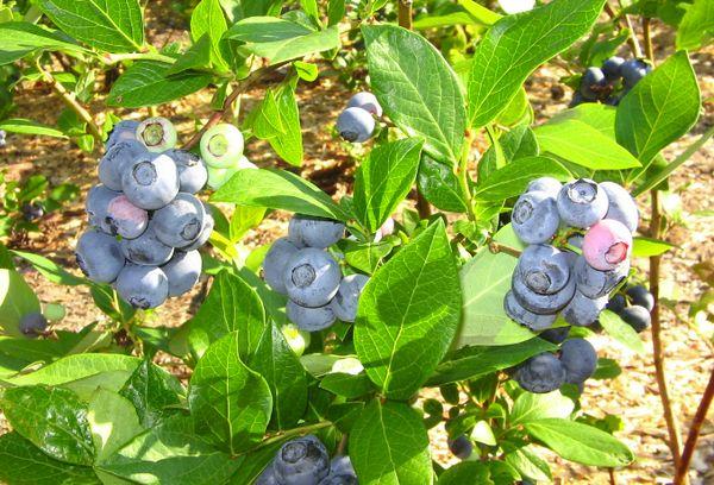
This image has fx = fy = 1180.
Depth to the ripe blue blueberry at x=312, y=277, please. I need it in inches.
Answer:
~13.4 in
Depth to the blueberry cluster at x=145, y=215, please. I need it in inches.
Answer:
~13.7 in
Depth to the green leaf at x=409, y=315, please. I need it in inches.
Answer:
~11.9 in
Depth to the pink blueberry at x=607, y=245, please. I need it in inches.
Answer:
~11.6 in
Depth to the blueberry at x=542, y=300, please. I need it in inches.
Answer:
~12.1 in
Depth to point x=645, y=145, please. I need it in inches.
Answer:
~14.9 in
